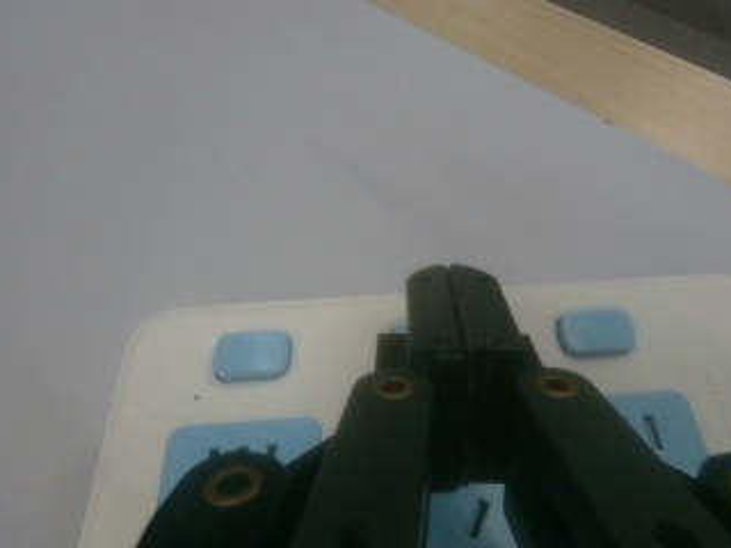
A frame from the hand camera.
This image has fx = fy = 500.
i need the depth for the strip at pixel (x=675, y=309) 12.1 cm.
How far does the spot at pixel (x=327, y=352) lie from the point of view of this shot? 12.2 cm.
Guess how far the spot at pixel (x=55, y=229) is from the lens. 18.7 cm.
